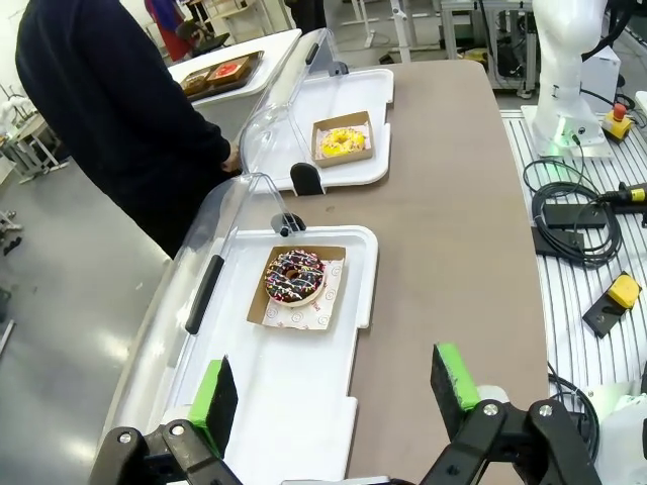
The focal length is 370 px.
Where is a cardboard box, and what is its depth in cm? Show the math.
Location: (360, 118)
Endpoints: (311, 146), (372, 133)
Size in the image = √((372 - 311)² + (146 - 133)²) = 62 px
Real size ≈ 13.8 cm
Depth = focal length · real size / size in the image = 370 · 13.8 / 62 = 82.4 cm
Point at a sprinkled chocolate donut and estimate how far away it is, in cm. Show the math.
Location: (295, 275)
Endpoints: (265, 277), (322, 277)
Size in the image = 322 - 265 = 57 px
Real size ≈ 9.0 cm
Depth = focal length · real size / size in the image = 370 · 9.0 / 57 = 58.4 cm
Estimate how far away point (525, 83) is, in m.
2.170
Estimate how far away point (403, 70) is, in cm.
93.8
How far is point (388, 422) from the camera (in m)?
0.423
